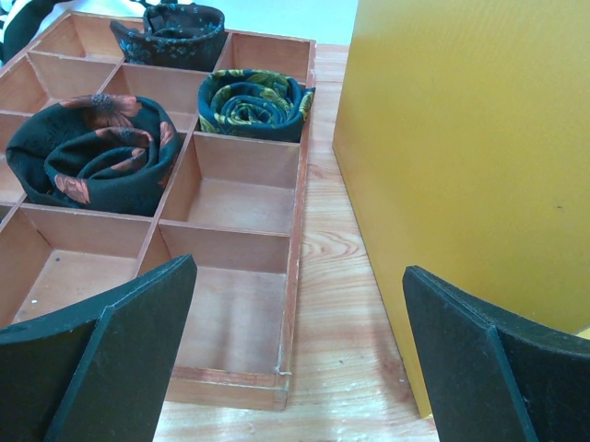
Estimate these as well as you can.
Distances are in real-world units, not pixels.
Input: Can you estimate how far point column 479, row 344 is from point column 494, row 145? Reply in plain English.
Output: 8 cm
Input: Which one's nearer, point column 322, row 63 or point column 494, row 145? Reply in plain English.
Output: Point column 494, row 145 is nearer the lens.
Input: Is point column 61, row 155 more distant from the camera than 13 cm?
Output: yes
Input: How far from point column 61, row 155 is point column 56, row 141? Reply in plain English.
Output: That's roughly 1 cm.
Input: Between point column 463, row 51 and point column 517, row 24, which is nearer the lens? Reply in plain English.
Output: It's point column 517, row 24.
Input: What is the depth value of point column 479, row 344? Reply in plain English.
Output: 9 cm from the camera.
